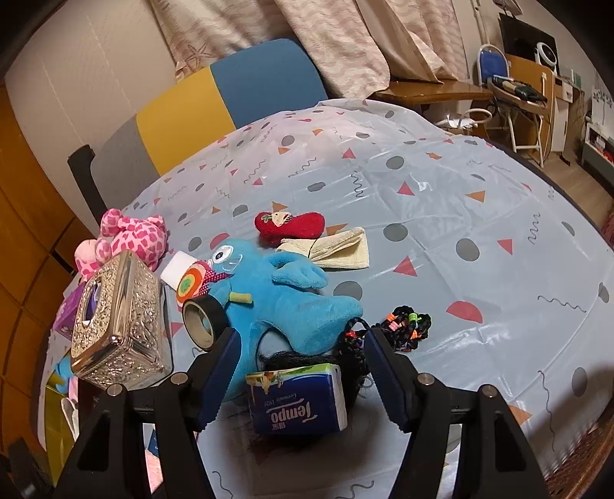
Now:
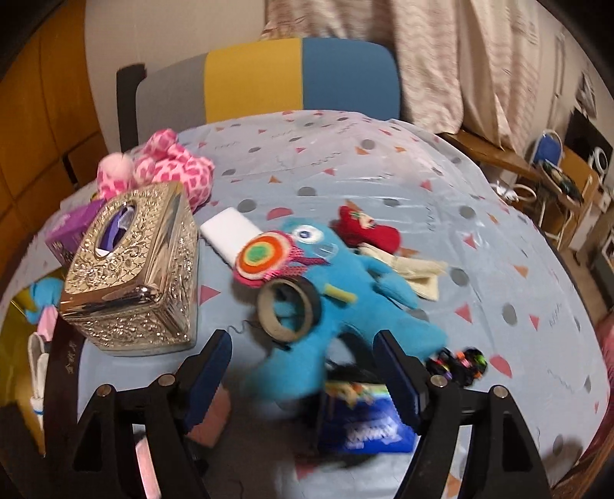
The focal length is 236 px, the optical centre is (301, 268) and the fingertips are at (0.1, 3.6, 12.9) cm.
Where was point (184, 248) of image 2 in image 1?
[141, 299]
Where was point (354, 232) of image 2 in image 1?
[271, 233]
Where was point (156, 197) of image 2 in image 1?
[112, 269]
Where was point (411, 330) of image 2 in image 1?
[308, 311]
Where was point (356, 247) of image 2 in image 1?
[280, 244]
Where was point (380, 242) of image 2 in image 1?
[298, 232]
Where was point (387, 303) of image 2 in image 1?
[289, 291]
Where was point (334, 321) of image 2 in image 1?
[251, 321]
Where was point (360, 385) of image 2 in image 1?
[272, 371]
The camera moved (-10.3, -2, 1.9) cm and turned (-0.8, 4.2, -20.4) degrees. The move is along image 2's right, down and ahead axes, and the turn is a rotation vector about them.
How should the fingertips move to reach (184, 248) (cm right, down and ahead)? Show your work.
Same point in image 1: (141, 299)
Lens distortion: too large to triangulate
Depth ~ 21.1 cm
Right of the camera ~ -11.5 cm
Down from the camera ~ -2.0 cm
Offset = (right, down, depth) - fingertips = (-11.5, -2.0, 21.1) - (0.1, 3.6, 12.9) = (-11.6, -5.6, 8.2) cm
Between the fingers? no
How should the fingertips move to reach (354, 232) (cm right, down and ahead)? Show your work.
Same point in image 1: (271, 233)
Lens distortion: small
With the camera's turn undone = (271, 233) rotated by (0.8, -4.2, 20.4) degrees = (268, 218)
Shift in x = 268 - 354 = -86 px
Pixels from centre = 268 - 301 = -33 px
Depth = (focal length * move right - pixels from centre * move ahead) / shift = (236 * (-10.3) - (-33) * 1.9) / (-86) = (-2430.8 - (-62.7)) / (-86) = -2368.1 / (-86) = 27.5 cm
Right of the camera = (x - centre x) * depth / focal length = (354 - 301) * 27.5 / 236 = 6.2 cm
Down from the camera = (y - centre y) * depth / focal length = (232 - 268) * 27.5 / 236 = -4.2 cm
Offset = (right, down, depth) - fingertips = (6.2, -4.2, 27.5) - (0.1, 3.6, 12.9) = (6.1, -7.8, 14.6) cm
Between the fingers? no
